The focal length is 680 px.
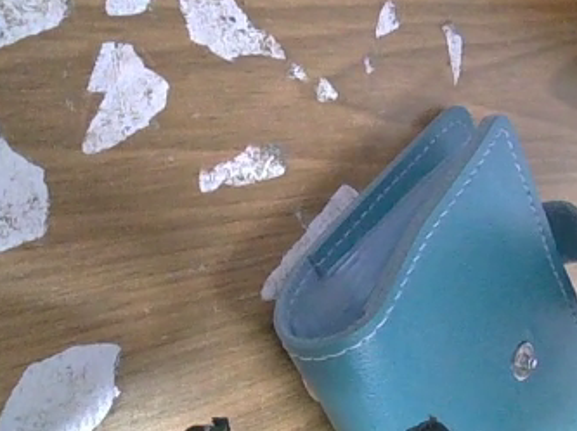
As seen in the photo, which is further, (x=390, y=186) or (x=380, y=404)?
(x=390, y=186)

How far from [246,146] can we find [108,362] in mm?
45

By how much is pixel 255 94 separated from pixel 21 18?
4.3 cm

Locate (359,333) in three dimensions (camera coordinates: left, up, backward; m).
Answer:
(-0.012, -0.020, -0.113)

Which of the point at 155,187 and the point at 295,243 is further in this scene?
the point at 295,243

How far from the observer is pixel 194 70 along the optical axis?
118 mm

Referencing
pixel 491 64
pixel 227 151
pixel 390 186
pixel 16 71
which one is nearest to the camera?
pixel 16 71

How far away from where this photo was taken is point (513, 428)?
150 millimetres

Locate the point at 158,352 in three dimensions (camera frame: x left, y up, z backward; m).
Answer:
(0.022, -0.023, -0.116)

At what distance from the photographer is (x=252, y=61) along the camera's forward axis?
0.412 feet

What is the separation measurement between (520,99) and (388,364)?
0.099 metres

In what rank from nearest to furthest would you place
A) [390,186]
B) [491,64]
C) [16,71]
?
[16,71] < [390,186] < [491,64]

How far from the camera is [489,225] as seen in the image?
0.448 feet

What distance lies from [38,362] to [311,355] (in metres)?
0.042

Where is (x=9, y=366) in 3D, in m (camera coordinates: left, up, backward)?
(0.041, -0.022, -0.100)

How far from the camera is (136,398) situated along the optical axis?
113mm

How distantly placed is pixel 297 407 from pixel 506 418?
0.158 ft

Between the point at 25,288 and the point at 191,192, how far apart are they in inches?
1.25

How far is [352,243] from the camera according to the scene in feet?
0.451

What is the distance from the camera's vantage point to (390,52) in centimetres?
14.9

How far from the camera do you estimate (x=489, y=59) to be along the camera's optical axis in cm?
17.3

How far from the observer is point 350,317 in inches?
4.69
